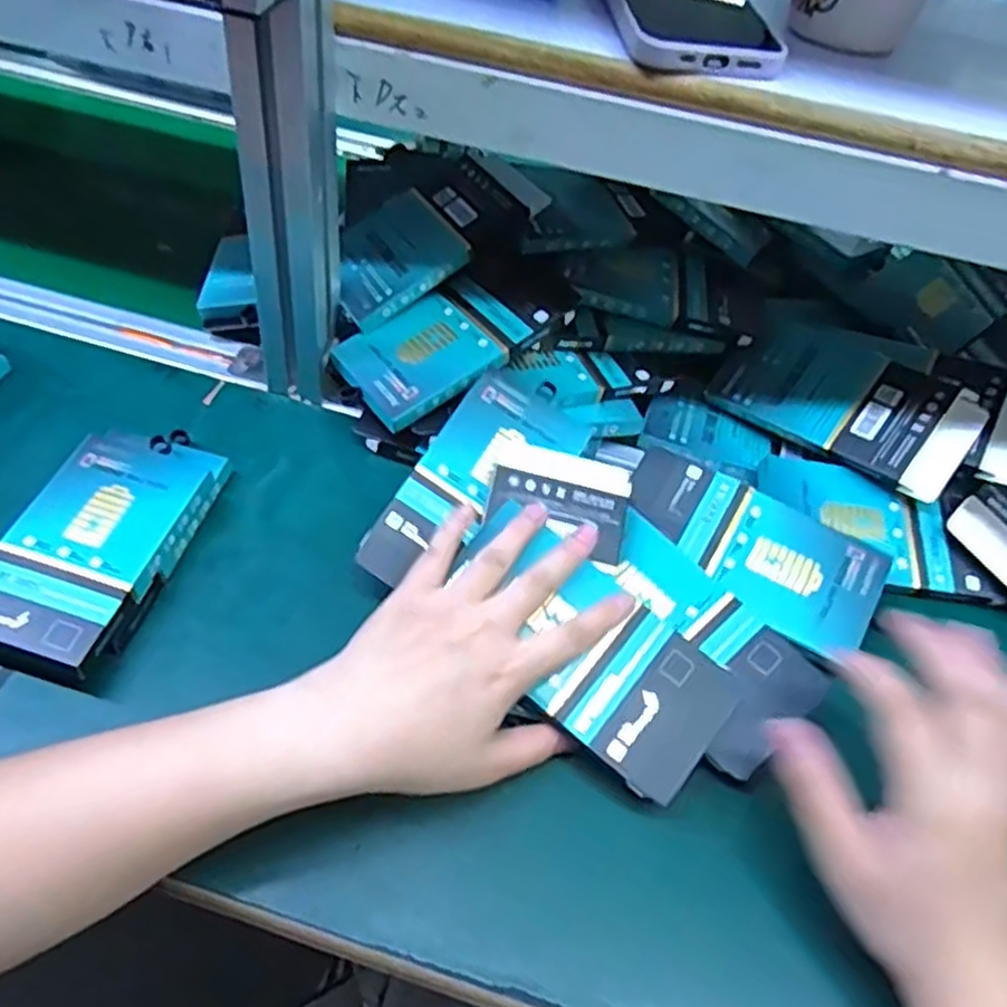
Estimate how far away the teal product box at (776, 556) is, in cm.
45.1
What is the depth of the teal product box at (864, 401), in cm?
50.6
